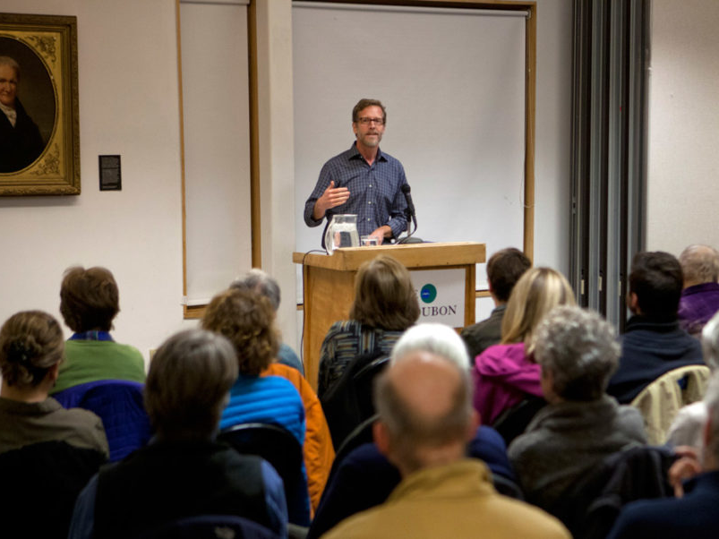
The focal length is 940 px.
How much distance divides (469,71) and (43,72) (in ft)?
9.62

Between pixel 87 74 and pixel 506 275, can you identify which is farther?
pixel 87 74

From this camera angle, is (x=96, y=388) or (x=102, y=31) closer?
(x=96, y=388)

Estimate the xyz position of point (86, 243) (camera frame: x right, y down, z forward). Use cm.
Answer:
(-170, -16, 589)

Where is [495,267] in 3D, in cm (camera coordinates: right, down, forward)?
(53, -1, 364)

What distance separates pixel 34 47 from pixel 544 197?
3.70 meters

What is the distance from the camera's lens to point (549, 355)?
7.09 feet

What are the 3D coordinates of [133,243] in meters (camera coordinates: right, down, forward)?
(-1.43, -0.16, 6.00)

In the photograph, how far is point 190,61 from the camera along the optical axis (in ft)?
19.9

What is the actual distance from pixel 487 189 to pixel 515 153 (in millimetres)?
351

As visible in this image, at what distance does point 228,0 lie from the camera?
6.08 m

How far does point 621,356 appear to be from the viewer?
9.39 ft

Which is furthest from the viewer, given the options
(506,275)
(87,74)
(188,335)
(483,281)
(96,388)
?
(483,281)

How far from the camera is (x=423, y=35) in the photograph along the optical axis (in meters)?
6.68

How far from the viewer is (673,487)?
75.4 inches

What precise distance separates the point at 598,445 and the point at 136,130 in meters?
4.48

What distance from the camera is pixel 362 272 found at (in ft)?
11.0

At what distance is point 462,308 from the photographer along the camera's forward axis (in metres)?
5.02

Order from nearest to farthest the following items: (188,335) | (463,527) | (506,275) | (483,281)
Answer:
(463,527)
(188,335)
(506,275)
(483,281)

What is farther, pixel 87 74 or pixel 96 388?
pixel 87 74

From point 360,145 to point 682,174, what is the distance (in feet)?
7.16

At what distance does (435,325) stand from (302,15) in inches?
174

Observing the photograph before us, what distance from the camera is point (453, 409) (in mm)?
1527
